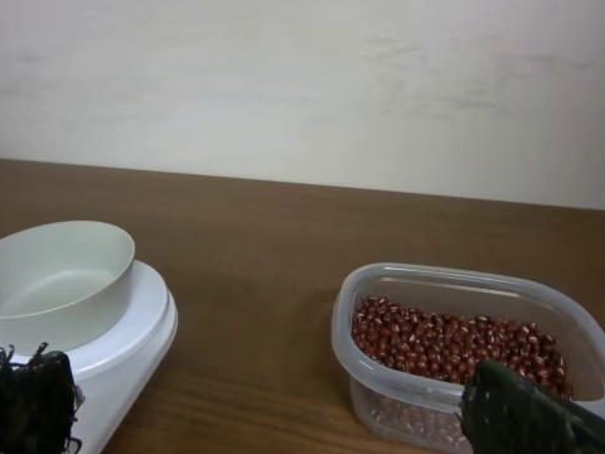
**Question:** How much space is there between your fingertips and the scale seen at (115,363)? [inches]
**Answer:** I'd put it at 8.7 inches.

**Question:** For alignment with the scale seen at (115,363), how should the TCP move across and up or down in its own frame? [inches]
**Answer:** The gripper should go 4.3 inches to the left and 5.1 inches down.

